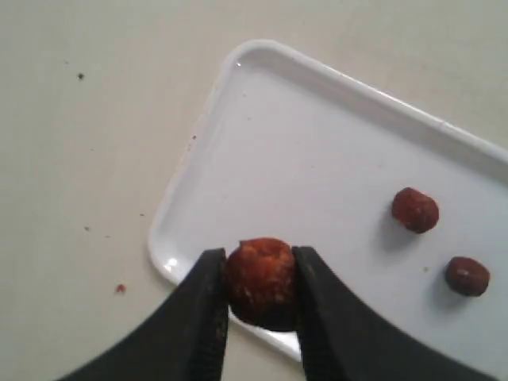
Q1. In screen terms, is the wrinkled red-brown date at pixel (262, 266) up or down from the white tray at pixel (302, 154)?
A1. down

Q2. If a person carried the wrinkled red-brown date to the white tray at pixel (302, 154), would they be moving it farther from the camera or closer to the camera?
A2. farther

Q3. Estimate the width of the wrinkled red-brown date: is it below 1.2 in? Yes or no?
A3. yes

